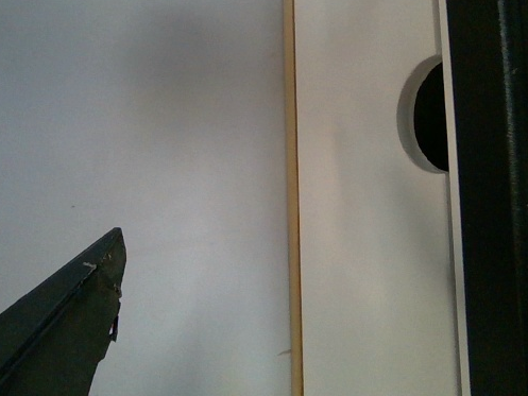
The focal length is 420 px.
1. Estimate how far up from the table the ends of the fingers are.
The tips are 12.7 cm up.
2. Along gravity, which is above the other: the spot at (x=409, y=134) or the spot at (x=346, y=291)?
The spot at (x=409, y=134) is higher.
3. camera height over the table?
The camera is at 21.8 cm.
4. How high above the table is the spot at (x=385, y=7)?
It's 9.5 cm up.
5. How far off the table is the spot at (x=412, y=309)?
Its height is 10.0 cm.
